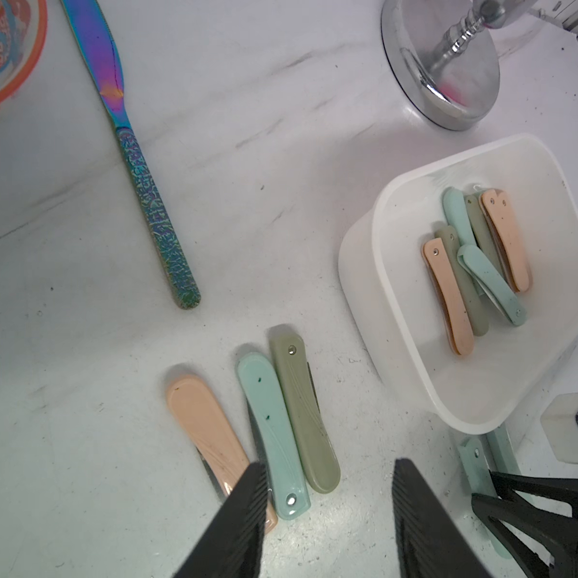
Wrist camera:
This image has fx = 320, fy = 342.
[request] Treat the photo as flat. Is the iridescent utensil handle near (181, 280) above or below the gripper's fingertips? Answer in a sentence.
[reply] The iridescent utensil handle near (181, 280) appears above the gripper's fingertips in the photo.
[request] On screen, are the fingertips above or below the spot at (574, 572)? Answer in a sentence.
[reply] In the photo, the fingertips are above the spot at (574, 572).
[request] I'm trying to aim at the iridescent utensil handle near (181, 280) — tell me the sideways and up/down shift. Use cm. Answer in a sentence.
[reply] Aiming the tool tip at the iridescent utensil handle without moving forward requires 8 centimetres left and 1 centimetre up.
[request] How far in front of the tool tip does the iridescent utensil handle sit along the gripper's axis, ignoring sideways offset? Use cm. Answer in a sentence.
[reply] The approach depth from the fingertips to the iridescent utensil handle is about 11 centimetres.
